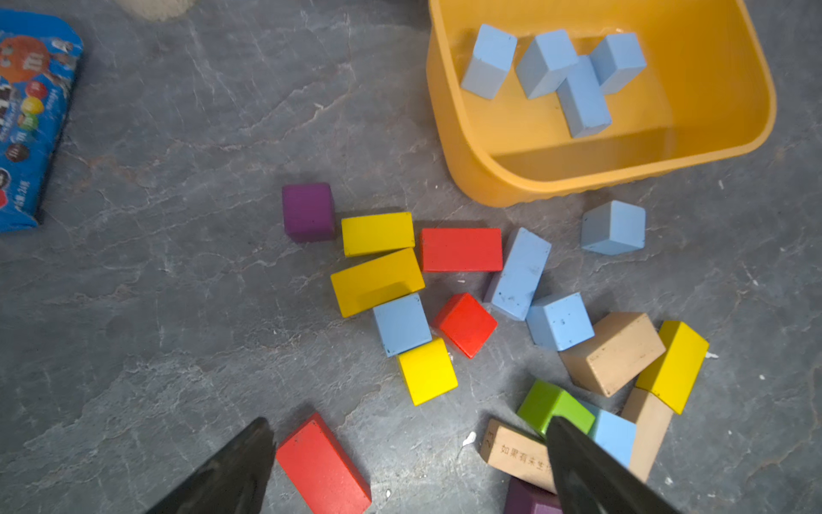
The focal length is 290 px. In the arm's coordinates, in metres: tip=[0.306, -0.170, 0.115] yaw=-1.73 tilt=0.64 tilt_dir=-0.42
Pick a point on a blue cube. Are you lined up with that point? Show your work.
Blue cube: pixel (402, 323)
Spot straight below the gripper: (380, 359)
Error right in the picture ~ 0.011 m
Error up in the picture ~ 0.024 m
Picture right, in the arm's axes = (cos(yaw), sin(yaw)) = (cos(-1.73), sin(-1.73)) = (-0.159, -0.987)
Picture up, in the arm's axes = (-sin(yaw), cos(yaw)) = (0.987, -0.159)
Move = error right * picture right + error up * picture up = 0.011 * (-0.159, -0.987) + 0.024 * (0.987, -0.159) = (0.022, -0.015) m
New position = tip + move = (0.306, -0.170) + (0.022, -0.015) = (0.328, -0.185) m
Length of the move = sqrt(0.022**2 + (-0.015)**2) = 0.027 m
Lined up (within 0.02 m)? 0.027 >= 0.02, so no
